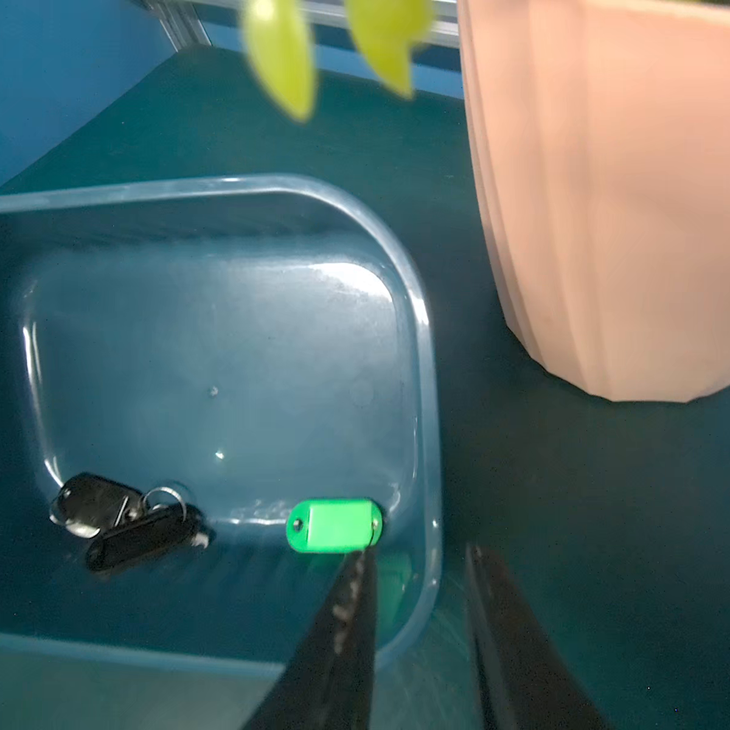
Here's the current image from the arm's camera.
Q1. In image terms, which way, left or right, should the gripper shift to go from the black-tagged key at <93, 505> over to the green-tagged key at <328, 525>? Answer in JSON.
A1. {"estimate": "right"}

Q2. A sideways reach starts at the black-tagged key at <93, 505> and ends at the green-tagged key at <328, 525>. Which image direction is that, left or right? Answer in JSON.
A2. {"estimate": "right"}

